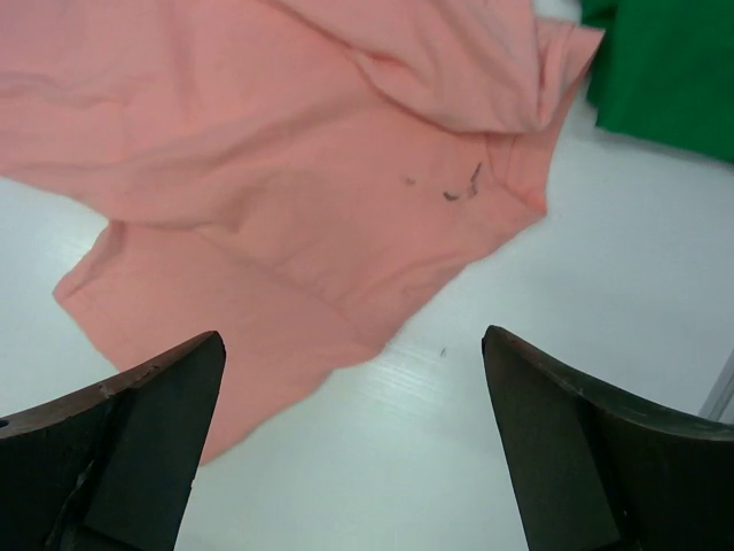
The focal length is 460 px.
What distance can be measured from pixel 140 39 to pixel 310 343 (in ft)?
0.794

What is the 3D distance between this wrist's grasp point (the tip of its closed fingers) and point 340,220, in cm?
18.2

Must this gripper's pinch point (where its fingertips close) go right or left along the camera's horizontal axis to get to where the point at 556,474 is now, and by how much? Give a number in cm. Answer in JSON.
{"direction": "right", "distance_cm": 4.4}

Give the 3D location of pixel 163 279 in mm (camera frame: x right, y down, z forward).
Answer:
(-152, 1, 333)

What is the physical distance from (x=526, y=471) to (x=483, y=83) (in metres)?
0.254

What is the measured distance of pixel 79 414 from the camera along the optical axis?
0.079 metres

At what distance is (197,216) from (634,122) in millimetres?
296

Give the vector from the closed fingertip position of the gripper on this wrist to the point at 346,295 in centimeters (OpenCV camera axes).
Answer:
(-1.1, -0.7, 17.9)

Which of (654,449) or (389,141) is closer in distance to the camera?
(654,449)

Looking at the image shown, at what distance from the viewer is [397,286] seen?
0.325 metres

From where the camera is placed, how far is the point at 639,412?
0.078 metres

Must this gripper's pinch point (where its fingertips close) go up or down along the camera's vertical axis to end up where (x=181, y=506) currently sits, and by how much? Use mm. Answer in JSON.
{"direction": "down", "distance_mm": 39}

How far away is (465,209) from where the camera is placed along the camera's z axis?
0.315m

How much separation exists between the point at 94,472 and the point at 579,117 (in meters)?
0.328

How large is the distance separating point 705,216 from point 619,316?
8.9 centimetres

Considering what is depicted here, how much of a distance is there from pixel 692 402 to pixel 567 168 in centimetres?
19.6

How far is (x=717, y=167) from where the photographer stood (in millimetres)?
305

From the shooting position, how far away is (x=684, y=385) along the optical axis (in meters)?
0.327

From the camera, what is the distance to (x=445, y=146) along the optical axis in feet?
1.020

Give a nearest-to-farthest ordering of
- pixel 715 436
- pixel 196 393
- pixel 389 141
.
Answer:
pixel 715 436, pixel 196 393, pixel 389 141

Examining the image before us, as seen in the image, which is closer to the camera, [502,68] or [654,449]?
[654,449]

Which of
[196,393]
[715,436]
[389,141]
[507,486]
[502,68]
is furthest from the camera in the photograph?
[507,486]

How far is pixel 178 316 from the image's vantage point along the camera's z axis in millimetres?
336

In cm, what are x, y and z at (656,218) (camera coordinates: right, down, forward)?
(19.9, -4.2, 31.1)

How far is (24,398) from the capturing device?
354 mm

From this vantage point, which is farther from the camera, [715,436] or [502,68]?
[502,68]

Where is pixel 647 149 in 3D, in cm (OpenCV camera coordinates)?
(18.9, -8.8, 30.5)
